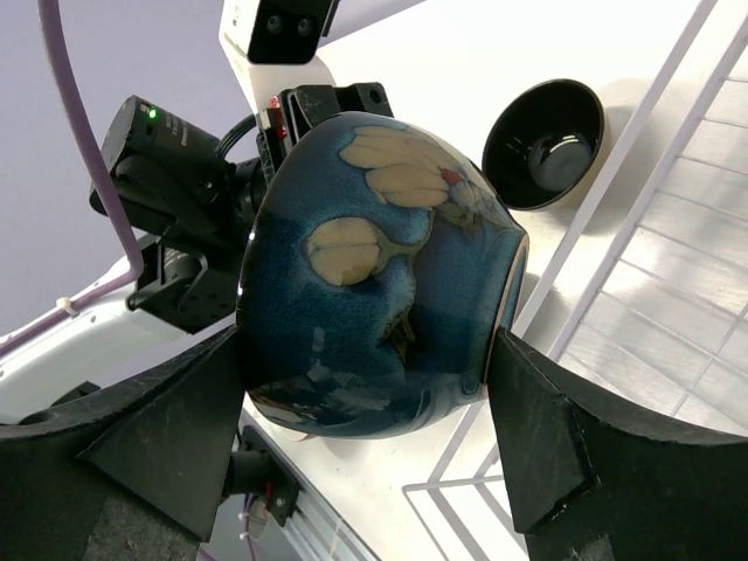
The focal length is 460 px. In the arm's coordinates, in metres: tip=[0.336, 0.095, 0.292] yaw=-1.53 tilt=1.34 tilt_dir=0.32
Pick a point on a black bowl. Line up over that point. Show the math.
Black bowl: pixel (544, 143)
Where the gripper would land: (682, 391)
Error right in the picture ≈ -0.066 m
Error up in the picture ≈ 0.228 m
Picture right, in the arm's axes = (cos(yaw), sin(yaw)) = (cos(-1.53), sin(-1.53)) = (0.041, -0.999)
Picture up, in the arm's axes = (-sin(yaw), cos(yaw)) = (0.999, 0.041)
Move = error right × picture right + error up × picture up = -0.066 × (0.041, -0.999) + 0.228 × (0.999, 0.041) = (0.225, 0.075) m
Target = tip + move = (0.336, 0.095) + (0.225, 0.075) = (0.561, 0.170) m
Length of the move = √(0.225² + 0.075²) = 0.237 m
Lined up before moving (within 0.02 m)? 0.237 ≥ 0.02, so no
